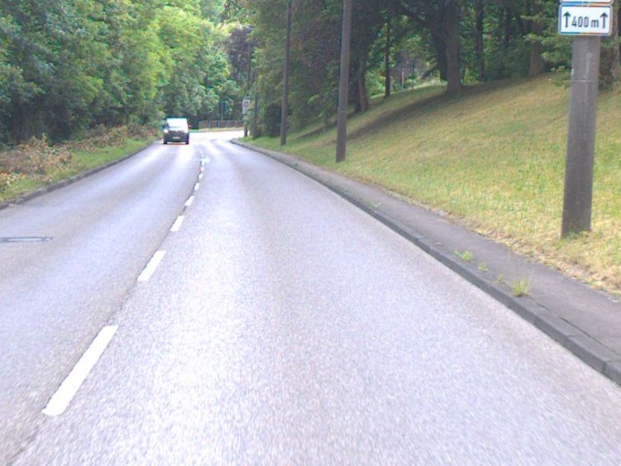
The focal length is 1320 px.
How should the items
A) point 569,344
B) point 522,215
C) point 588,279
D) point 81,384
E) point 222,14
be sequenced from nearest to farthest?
point 81,384 → point 569,344 → point 588,279 → point 522,215 → point 222,14

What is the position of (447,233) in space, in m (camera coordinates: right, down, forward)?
(1.85, -0.01, 17.89)

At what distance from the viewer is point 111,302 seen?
11498 millimetres

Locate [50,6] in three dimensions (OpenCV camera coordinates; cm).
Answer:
(-872, -720, 4361)

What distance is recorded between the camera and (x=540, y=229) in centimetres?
1692

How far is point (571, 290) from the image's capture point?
11757mm

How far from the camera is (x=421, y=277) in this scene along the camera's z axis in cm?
1352

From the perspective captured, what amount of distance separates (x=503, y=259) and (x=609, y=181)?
638 cm

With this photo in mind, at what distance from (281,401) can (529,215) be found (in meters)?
11.3

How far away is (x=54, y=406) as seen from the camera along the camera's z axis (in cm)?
725

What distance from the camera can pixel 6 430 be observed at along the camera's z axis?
6.70 meters

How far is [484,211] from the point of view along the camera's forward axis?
2013cm

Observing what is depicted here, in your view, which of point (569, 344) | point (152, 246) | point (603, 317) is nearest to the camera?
point (569, 344)

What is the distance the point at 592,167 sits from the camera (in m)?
22.4

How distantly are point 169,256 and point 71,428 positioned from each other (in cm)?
886

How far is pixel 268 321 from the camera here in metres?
10.4

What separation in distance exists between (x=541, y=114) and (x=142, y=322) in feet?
96.3

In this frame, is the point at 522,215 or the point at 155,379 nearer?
the point at 155,379

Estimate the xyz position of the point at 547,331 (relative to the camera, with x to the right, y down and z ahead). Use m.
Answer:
(1.76, 0.69, 9.86)

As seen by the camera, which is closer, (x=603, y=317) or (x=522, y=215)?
(x=603, y=317)

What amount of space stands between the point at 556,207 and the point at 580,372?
408 inches

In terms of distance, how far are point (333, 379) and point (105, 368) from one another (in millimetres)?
1508

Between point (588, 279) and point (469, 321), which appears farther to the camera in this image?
point (588, 279)
